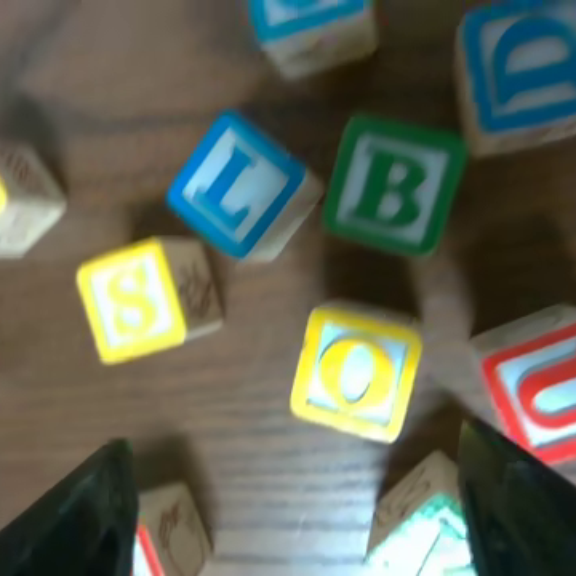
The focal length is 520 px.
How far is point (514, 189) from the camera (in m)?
0.150
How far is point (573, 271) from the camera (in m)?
0.148
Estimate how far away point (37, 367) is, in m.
0.198
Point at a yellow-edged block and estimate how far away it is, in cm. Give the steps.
Location: (362, 343)
Opposite edges: (341, 431), (372, 309)
Size in pixels = √((372 - 341)² + (431 - 309)²) = 126 px
True size ≈ 3.4 cm
Depth = focal length × true size / size in pixels = 520 × 3.4 / 126 = 14.0 cm
